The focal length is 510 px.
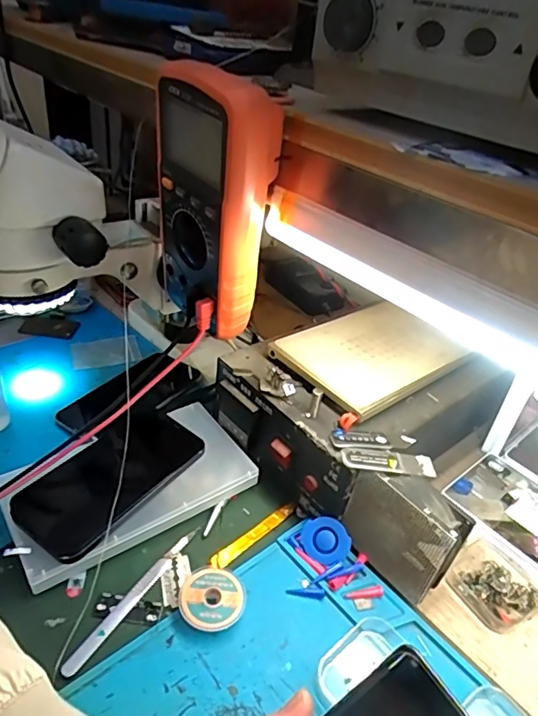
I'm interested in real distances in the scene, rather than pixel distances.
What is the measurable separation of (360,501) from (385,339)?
165 millimetres

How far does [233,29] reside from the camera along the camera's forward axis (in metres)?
0.44

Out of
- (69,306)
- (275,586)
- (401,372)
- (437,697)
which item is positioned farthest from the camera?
(69,306)

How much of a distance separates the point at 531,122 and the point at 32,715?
367 mm

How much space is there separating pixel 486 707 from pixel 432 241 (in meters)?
0.29

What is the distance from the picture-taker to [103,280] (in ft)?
2.26

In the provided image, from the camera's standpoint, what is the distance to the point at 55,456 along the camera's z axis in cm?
38.5

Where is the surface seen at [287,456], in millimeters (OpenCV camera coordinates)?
(15, 81, 420)

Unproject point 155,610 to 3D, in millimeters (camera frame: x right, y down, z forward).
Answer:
(-79, 175, 355)

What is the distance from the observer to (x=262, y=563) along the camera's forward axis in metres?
0.39

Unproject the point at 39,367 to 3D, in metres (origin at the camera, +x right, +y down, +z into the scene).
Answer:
(-0.248, 0.010, 0.554)

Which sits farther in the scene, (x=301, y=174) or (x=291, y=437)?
(x=291, y=437)

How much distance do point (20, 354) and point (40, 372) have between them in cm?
3.6

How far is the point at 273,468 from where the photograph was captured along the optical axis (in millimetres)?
465

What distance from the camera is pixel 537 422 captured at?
55.6 centimetres

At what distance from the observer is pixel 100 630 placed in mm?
337

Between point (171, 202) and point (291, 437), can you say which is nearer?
point (171, 202)

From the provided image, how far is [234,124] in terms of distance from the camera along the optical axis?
286mm

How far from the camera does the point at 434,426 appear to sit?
17.60 inches

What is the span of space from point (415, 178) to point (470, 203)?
0.110ft

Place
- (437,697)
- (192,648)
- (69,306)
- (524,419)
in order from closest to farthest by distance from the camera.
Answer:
(437,697)
(192,648)
(524,419)
(69,306)

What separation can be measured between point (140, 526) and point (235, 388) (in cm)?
13.8

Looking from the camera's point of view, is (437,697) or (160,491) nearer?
(437,697)
